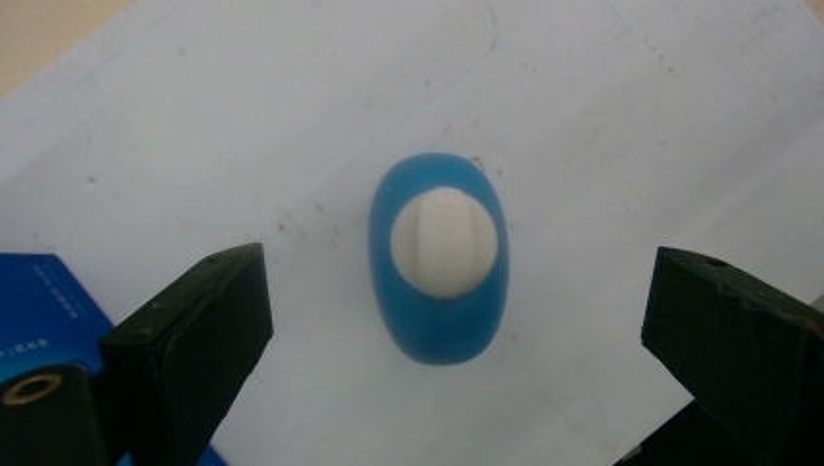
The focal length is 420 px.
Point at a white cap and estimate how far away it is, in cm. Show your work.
Pixel: (444, 235)
Opposite edges: (406, 280), (480, 205)
Size in the image = sqrt((480 - 406)**2 + (280 - 205)**2) = 105 px
Real size ~ 3.1 cm
Depth = focal length * real size / size in the image = 420 * 3.1 / 105 = 12.4 cm
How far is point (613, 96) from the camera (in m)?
0.32
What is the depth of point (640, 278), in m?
0.32
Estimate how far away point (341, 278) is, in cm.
31.4
